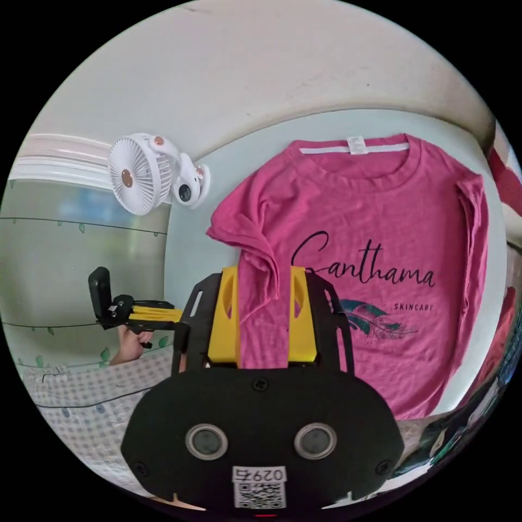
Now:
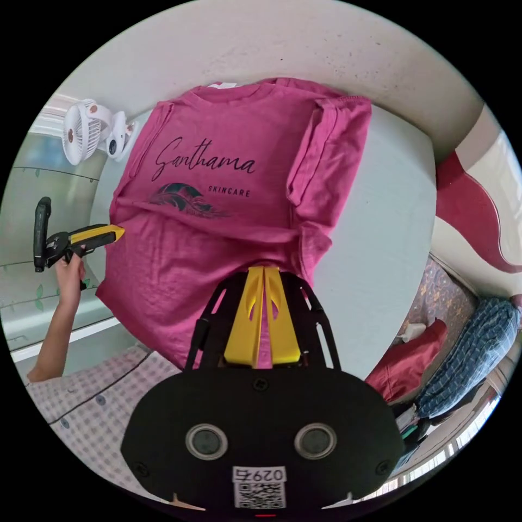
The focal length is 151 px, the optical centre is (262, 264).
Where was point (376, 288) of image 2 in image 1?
out of view
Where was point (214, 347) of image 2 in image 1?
on the gripper
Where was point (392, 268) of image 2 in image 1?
out of view
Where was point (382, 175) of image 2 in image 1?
out of view
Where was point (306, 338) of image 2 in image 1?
on the gripper
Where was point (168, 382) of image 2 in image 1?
on the gripper
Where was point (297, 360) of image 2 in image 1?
on the gripper
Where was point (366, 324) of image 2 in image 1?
out of view
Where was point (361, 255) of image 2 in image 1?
out of view
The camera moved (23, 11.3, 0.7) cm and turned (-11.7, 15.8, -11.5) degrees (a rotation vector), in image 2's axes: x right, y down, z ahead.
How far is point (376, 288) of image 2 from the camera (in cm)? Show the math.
In image 1: out of view, so can't triangulate
Depth ≈ 18.5 cm
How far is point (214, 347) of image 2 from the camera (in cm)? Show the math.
In image 1: it moves with the camera, so can't triangulate
Depth ≈ 6.1 cm
